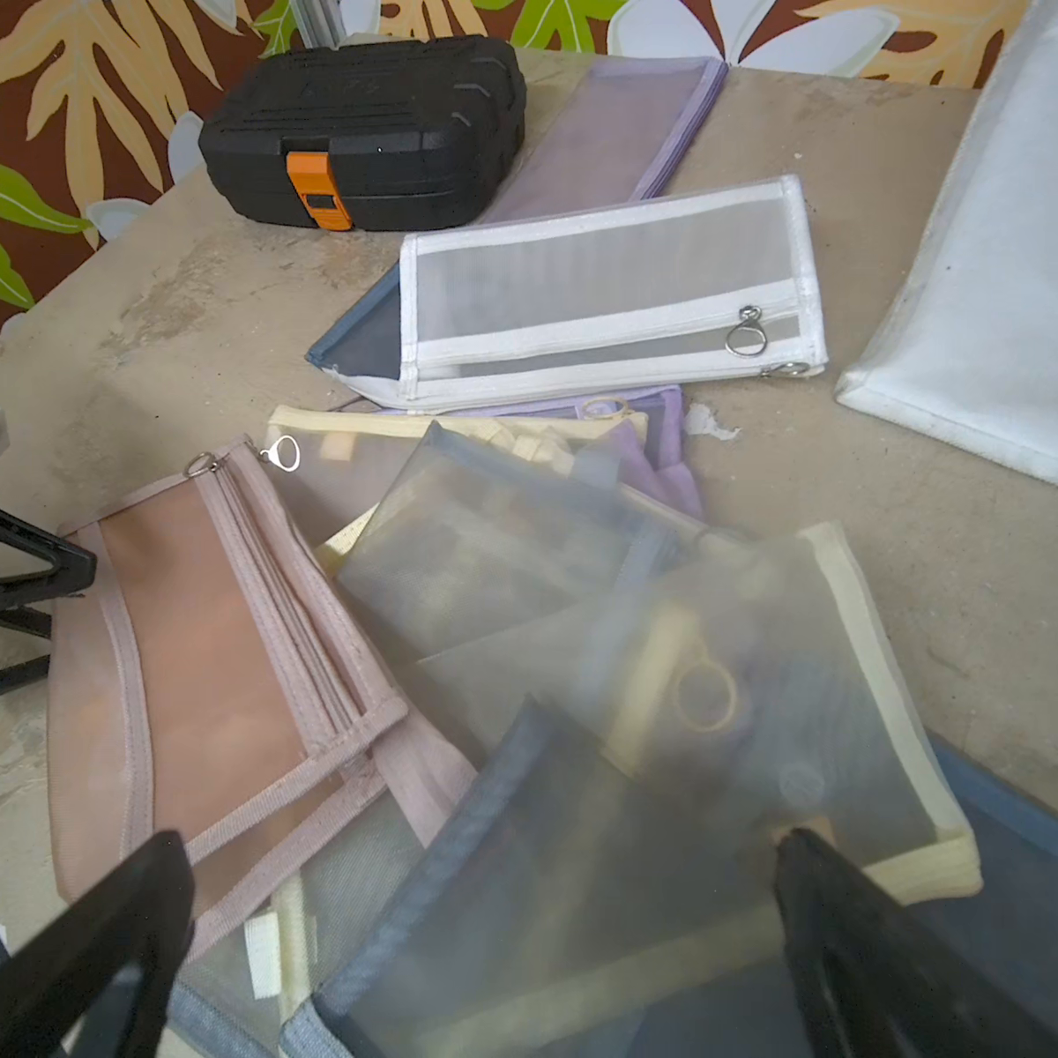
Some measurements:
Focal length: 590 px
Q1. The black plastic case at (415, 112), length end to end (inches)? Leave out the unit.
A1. 9.8

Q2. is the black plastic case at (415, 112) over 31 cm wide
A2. Nope.

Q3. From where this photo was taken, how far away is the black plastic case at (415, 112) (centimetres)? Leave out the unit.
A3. 40.7

